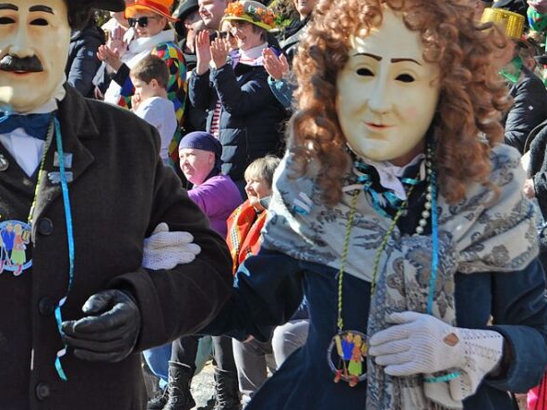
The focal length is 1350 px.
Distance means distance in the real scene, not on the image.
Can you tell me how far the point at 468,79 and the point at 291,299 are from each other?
700 mm

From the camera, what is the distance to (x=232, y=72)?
7.44m

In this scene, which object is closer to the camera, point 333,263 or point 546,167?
point 333,263

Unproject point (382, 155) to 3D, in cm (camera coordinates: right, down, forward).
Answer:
(25, -11, 312)

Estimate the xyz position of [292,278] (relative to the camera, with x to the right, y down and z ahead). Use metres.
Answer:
(0.05, 0.18, 3.31)

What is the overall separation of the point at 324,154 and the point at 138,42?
5.34 meters

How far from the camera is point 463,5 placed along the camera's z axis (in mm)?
3223

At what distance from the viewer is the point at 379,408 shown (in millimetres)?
3052

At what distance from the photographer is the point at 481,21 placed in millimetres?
3330

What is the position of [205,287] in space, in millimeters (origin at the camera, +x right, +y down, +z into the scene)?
(-165, 201, 3268)

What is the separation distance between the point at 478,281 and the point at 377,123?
0.43 meters

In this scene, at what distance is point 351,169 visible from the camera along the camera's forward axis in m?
3.20

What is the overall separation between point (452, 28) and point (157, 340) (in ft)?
3.26

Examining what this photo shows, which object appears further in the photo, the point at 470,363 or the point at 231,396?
the point at 231,396

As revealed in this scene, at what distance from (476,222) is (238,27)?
4.76m

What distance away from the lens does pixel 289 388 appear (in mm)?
3230

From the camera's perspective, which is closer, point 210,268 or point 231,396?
point 210,268

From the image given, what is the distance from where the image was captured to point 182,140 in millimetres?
7177

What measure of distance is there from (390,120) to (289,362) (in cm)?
65

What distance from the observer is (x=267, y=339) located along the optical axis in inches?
134

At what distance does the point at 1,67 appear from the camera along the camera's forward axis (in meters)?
3.19
